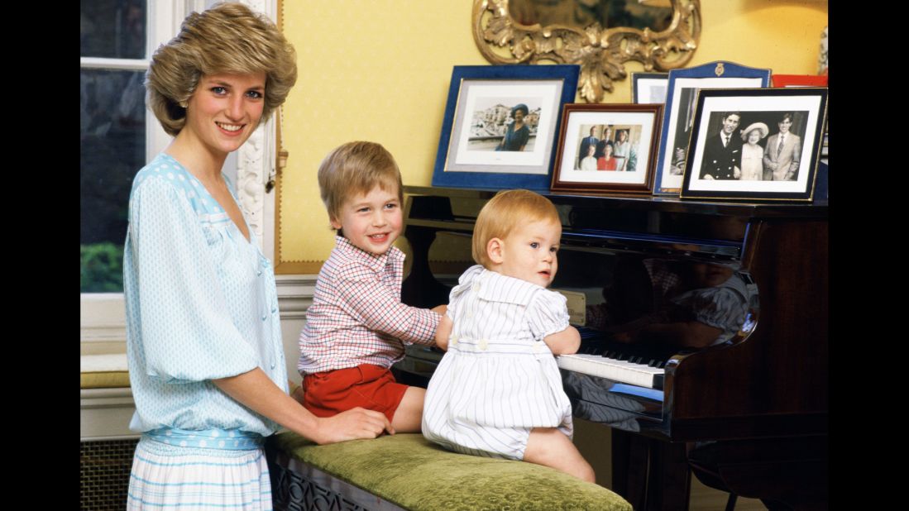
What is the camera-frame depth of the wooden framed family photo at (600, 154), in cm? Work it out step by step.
Edges: (557, 149), (658, 149)
True size parallel to the image plane ≈ 28.8 cm
Apparent size = 658 - 557 = 101 px
Focal length ≈ 1020 px
Depth = focal length × true size / apparent size = 1020 × 28.8 / 101 = 290.9 cm
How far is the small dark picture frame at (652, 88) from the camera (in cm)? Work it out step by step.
Edges: (631, 87), (667, 87)
True size parallel to the image plane ≈ 11.7 cm
Apparent size = 667 - 631 = 36 px
Depth = focal length × true size / apparent size = 1020 × 11.7 / 36 = 331.5 cm
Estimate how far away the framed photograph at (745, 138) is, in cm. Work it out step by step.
Edges: (687, 146), (823, 146)
True size parallel to the image plane ≈ 33.0 cm
Apparent size = 823 - 687 = 136 px
Depth = focal length × true size / apparent size = 1020 × 33.0 / 136 = 247.5 cm
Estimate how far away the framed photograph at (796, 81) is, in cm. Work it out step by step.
Edges: (771, 80), (827, 80)
True size parallel to the image plane ≈ 16.5 cm
Apparent size = 827 - 771 = 56 px
Depth = focal length × true size / apparent size = 1020 × 16.5 / 56 = 300.5 cm
